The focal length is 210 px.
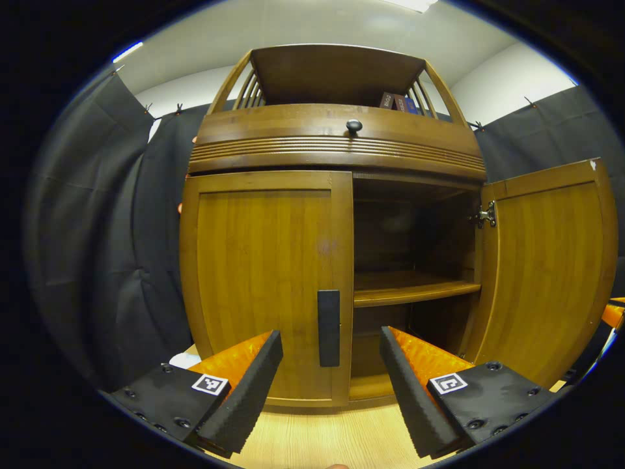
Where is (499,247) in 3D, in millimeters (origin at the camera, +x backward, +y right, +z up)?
(-260, 333, -26)

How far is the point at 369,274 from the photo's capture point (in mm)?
554

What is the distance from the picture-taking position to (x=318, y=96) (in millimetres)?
675

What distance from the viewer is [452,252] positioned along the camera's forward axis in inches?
16.49

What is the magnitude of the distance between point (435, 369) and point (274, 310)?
251 mm

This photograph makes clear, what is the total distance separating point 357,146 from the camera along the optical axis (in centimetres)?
30.4

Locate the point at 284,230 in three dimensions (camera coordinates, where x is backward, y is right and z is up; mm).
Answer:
(-294, -40, 7)

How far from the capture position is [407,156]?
0.304 m

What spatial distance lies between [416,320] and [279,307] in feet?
1.752

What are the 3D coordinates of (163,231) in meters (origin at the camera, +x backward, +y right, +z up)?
(-0.802, -0.706, 0.018)

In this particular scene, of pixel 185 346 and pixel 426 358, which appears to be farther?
pixel 185 346

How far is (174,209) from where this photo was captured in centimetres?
82.0

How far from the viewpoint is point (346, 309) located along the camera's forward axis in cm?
28.3

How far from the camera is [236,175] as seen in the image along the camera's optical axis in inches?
11.66

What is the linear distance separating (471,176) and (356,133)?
0.783ft

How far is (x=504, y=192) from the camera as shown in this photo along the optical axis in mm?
241

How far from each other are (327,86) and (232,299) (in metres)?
0.840

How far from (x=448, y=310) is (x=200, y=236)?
0.574 meters

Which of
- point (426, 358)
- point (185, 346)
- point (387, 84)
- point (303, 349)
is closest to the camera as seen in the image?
point (426, 358)

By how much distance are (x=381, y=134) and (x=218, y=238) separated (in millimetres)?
328

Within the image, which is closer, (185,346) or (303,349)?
(303,349)

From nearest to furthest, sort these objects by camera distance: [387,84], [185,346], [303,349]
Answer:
[303,349] < [387,84] < [185,346]

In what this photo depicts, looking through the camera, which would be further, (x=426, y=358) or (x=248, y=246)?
(x=248, y=246)
